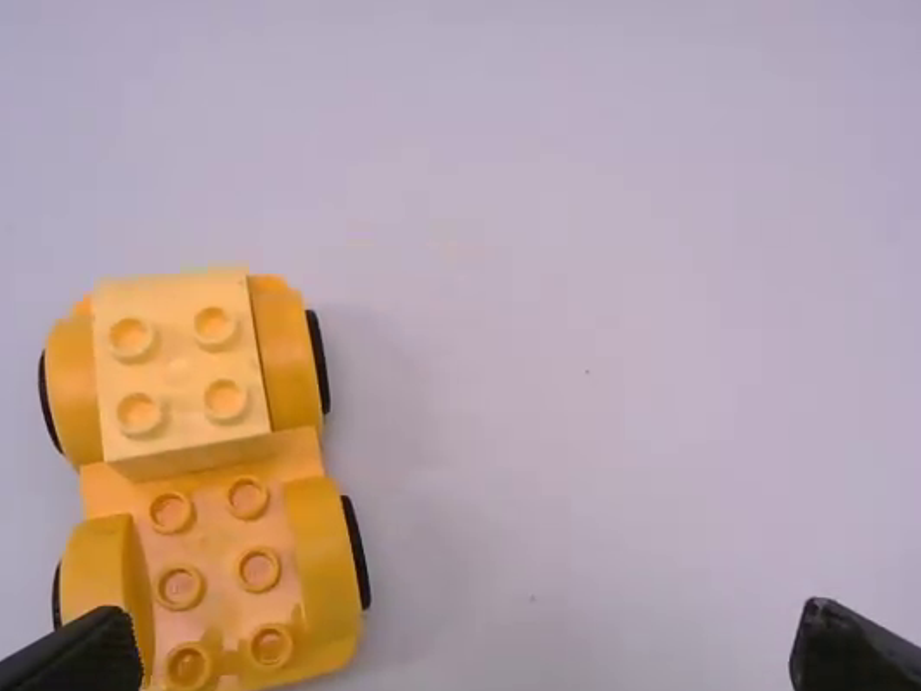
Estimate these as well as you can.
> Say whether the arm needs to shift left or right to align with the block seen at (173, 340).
left
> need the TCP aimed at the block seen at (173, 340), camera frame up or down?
up
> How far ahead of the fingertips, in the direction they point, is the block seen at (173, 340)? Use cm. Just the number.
5.8
